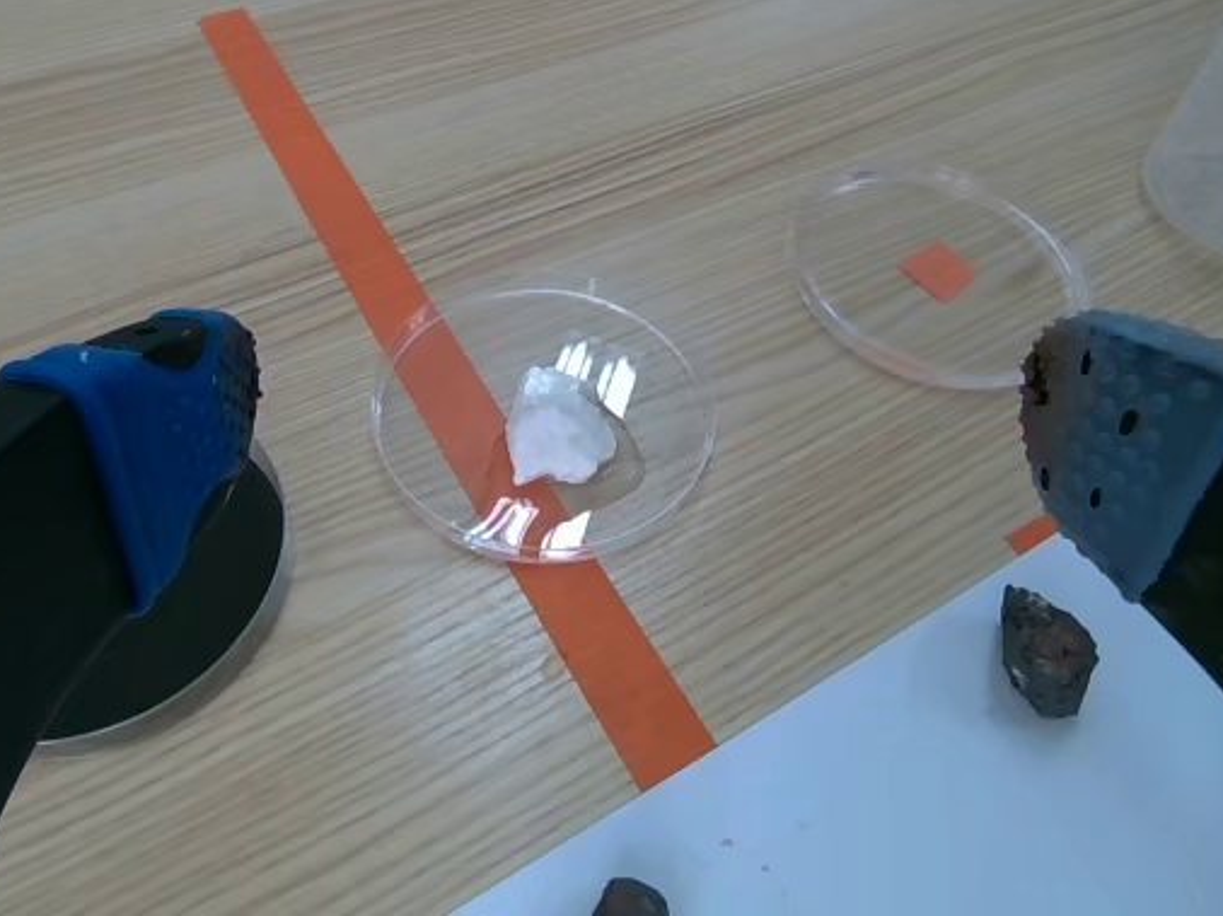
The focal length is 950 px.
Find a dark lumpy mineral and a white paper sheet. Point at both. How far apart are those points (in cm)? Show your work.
Dark lumpy mineral: at (1045, 644), depth ≈ 20.4 cm
White paper sheet: at (905, 789), depth ≈ 20.3 cm
Gap across the image ≈ 4.4 cm
Depth gap = 20.4 − 20.3 = 0.1 cm
Total distance = √(gap across the image² + depth gap²) = √(4.4² + 0.1²) = 4.4 cm
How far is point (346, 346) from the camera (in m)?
0.27
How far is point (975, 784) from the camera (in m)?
0.20
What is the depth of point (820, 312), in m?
0.29
